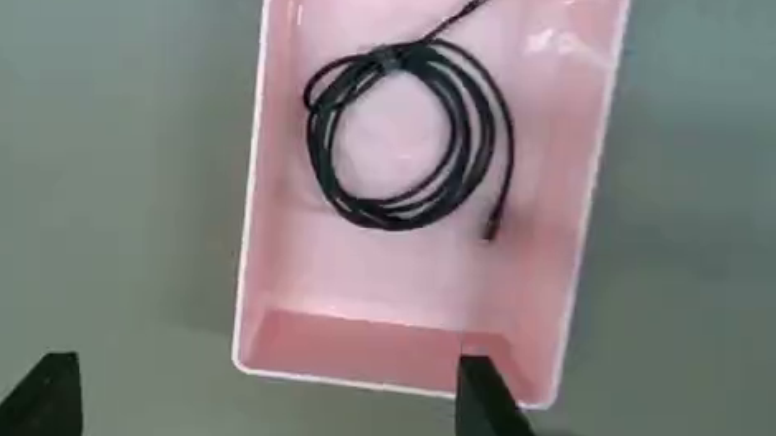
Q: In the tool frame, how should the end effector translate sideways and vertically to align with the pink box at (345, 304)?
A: Shift 4 cm to the right and 13 cm down.
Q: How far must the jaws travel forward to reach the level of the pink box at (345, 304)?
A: Estimated 39 cm.
